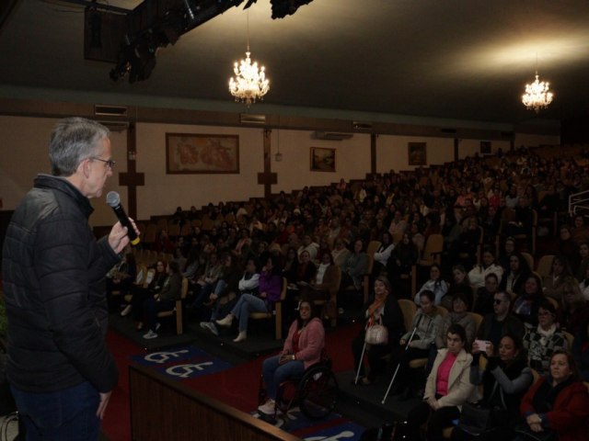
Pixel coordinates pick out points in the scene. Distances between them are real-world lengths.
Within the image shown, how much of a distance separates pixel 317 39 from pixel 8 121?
7794mm

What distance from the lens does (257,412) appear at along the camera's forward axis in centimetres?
488

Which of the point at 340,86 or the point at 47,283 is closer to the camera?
the point at 47,283

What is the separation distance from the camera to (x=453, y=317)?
16.1ft

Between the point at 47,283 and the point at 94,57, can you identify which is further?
the point at 94,57

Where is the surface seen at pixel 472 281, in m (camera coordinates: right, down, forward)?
(2.21, 0.76, 6.81)

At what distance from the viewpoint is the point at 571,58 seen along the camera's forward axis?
36.7 ft

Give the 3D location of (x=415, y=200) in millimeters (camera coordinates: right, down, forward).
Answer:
(2602, -425, 11773)

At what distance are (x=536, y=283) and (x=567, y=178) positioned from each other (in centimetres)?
686

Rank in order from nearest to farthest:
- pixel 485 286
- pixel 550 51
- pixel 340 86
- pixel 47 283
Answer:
pixel 47 283 → pixel 485 286 → pixel 550 51 → pixel 340 86

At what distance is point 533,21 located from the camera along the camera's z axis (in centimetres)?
842

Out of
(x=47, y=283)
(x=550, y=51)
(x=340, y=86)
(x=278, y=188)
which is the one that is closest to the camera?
(x=47, y=283)

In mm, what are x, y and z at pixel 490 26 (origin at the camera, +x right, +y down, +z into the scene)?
(3084, -3055, 8594)

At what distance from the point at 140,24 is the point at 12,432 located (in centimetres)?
438

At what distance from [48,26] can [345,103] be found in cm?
949

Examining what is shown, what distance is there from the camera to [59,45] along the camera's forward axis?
892cm

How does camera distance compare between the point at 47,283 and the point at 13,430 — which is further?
the point at 13,430

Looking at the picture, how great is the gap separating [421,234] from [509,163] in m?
7.90

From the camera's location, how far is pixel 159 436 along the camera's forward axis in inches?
142

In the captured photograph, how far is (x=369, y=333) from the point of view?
16.9 ft

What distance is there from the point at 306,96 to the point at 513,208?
650 cm

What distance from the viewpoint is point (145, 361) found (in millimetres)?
6516

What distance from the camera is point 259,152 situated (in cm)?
1639
